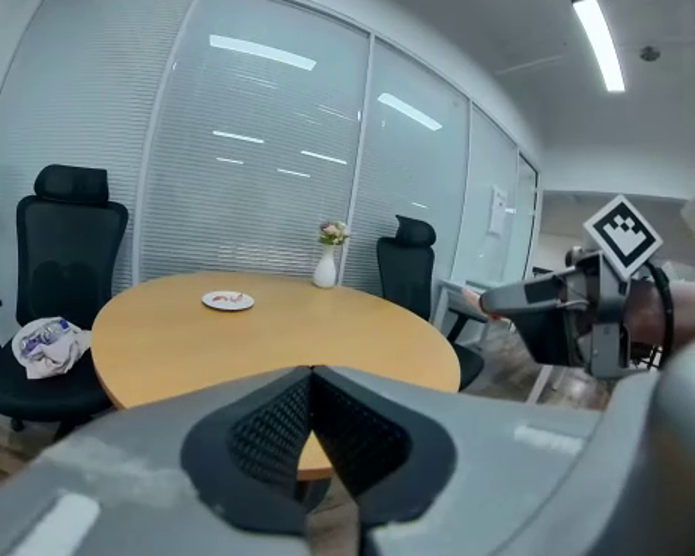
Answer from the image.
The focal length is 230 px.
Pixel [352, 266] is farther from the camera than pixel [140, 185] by 66.4 cm.
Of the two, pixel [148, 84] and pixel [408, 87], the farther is pixel [408, 87].
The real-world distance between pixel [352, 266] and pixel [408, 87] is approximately 128.6 cm.
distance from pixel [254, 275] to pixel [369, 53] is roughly 152.4 cm
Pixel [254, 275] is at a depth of 98.5 cm.
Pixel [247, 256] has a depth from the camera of 104.0 cm.
